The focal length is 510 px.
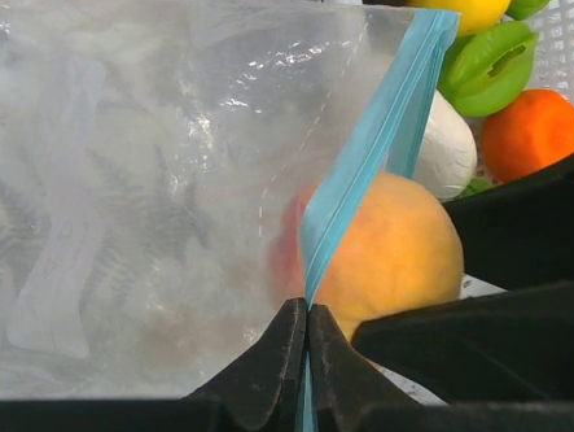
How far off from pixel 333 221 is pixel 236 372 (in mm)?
60

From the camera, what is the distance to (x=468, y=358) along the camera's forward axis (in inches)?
6.20

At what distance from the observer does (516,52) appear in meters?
0.35

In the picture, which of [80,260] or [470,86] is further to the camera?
[470,86]

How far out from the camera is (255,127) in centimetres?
33.4

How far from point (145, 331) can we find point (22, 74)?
159 millimetres

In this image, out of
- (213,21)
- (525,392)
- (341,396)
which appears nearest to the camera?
(341,396)

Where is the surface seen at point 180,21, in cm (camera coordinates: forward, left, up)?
(31.4, 6.3, 11.5)

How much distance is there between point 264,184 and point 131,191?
8.4 cm

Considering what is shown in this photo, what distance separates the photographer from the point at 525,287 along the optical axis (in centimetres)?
22.3

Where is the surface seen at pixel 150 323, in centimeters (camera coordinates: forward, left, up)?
(31.5, 8.4, -6.7)

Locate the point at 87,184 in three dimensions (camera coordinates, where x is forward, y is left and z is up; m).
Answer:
(0.296, 0.113, 0.017)

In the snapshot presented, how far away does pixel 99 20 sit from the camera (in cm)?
29.5

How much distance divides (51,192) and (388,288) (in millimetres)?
209

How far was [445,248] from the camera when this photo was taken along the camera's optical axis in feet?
0.55

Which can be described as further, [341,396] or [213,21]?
[213,21]

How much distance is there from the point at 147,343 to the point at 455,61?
0.27 metres

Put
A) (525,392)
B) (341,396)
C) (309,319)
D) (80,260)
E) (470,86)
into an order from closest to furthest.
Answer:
1. (341,396)
2. (309,319)
3. (525,392)
4. (80,260)
5. (470,86)

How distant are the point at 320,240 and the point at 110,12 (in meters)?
0.23

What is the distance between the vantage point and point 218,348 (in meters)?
0.33

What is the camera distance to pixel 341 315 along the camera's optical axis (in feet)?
0.56

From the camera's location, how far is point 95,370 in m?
0.30
